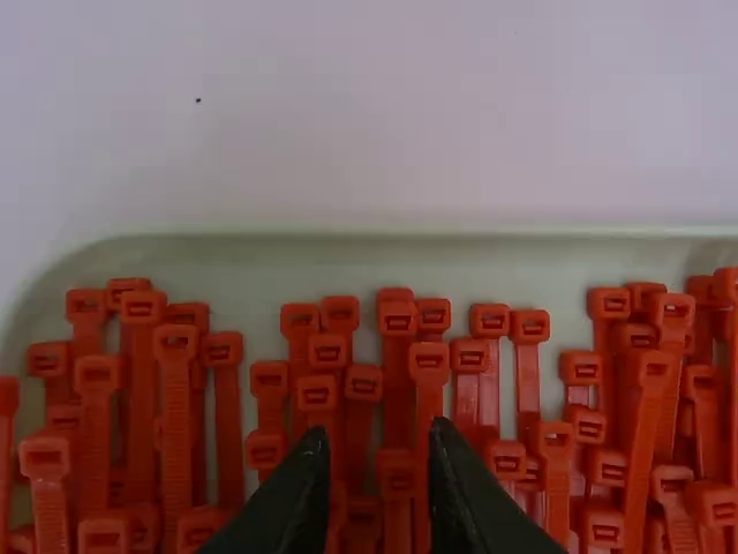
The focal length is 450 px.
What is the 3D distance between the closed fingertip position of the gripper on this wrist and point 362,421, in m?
0.014

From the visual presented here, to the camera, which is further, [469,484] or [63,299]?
[63,299]

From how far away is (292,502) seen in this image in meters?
0.062

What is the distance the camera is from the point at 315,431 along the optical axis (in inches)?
3.38

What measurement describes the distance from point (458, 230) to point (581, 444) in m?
0.061

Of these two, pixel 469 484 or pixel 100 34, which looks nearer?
pixel 469 484

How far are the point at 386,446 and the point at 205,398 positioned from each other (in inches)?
1.82

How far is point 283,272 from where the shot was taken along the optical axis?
11.6 centimetres

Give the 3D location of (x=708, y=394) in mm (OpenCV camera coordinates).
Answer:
(80, 27, 108)

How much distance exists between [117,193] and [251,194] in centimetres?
3.7

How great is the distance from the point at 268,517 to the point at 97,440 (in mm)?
63

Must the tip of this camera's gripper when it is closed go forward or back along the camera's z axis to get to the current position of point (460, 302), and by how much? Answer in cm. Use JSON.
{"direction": "forward", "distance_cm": 2.2}

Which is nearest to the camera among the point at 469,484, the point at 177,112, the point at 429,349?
the point at 469,484

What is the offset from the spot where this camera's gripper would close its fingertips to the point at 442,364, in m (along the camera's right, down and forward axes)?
(0.014, -0.016, 0.008)

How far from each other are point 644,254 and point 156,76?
0.467 ft

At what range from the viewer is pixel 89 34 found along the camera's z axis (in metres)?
0.126

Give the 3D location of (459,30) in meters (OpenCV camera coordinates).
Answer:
(0.023, -0.072, 0.129)

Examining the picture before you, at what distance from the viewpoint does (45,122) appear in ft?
0.403

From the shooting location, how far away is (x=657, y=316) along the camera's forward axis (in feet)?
0.357

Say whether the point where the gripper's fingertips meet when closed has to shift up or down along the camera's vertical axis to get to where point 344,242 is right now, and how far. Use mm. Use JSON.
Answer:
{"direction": "up", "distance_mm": 44}

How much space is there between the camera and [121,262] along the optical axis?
0.370ft

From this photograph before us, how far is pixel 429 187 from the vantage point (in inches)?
4.84

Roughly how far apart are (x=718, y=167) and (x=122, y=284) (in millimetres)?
163

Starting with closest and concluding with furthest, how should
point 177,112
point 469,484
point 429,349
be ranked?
point 469,484 < point 429,349 < point 177,112

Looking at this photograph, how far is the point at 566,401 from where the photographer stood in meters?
0.114

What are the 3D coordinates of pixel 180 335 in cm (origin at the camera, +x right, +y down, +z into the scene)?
(-4.6, 1.2, 10.4)

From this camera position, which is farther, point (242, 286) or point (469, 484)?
point (242, 286)
